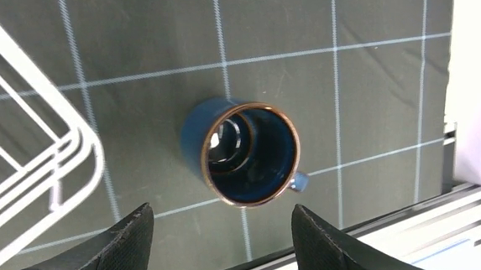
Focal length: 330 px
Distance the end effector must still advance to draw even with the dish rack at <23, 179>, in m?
0.062 meters.
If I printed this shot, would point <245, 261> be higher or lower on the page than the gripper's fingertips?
Lower.
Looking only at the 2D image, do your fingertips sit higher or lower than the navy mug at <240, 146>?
Lower.
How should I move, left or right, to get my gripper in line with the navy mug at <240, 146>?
Right.
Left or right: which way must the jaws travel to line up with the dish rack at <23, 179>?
Left.
